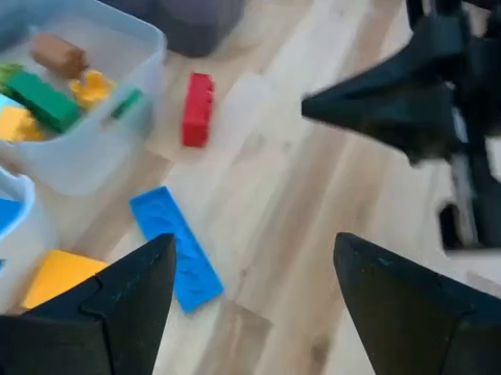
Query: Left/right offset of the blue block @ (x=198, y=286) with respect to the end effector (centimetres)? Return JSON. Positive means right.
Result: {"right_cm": -3.3}
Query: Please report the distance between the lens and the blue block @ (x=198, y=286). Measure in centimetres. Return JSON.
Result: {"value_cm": 24.2}
